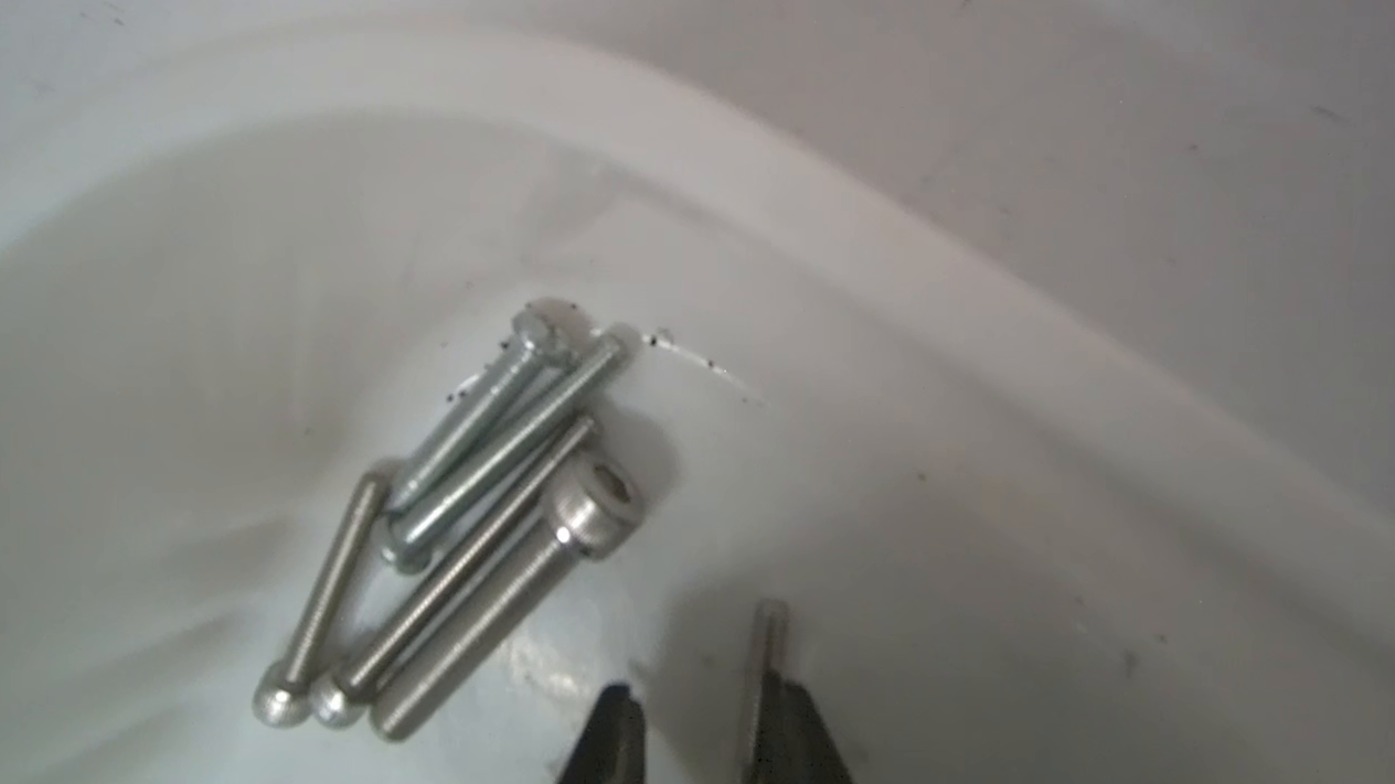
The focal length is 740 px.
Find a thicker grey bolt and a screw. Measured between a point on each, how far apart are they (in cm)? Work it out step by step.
Thicker grey bolt: pixel (421, 525), depth ≈ 10.8 cm
Screw: pixel (589, 497), depth ≈ 10.3 cm
Difference in the image plane ≈ 2.6 cm
Depth difference = 10.8 − 10.3 = 0.5 cm
Straight-line distance = √(difference in the image plane² + depth difference²) = √(2.6² + 0.5²) = 2.6 cm
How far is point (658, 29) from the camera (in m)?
0.11
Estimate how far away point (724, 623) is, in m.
0.10
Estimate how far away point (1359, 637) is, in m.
0.10
